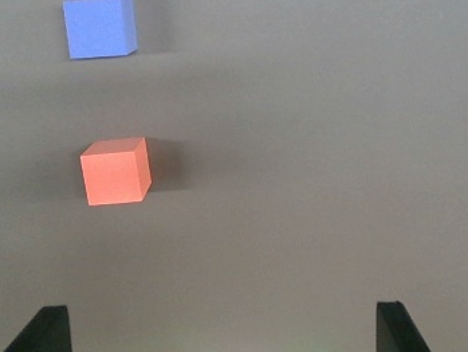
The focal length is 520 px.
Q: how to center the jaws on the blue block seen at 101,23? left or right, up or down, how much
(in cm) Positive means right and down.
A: [-15.1, -11.9]
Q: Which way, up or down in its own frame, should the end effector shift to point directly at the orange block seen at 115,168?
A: down
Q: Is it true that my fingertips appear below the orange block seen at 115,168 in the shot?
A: yes
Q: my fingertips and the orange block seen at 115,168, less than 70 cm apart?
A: yes
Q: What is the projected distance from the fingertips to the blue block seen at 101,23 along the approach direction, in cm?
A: 40.0
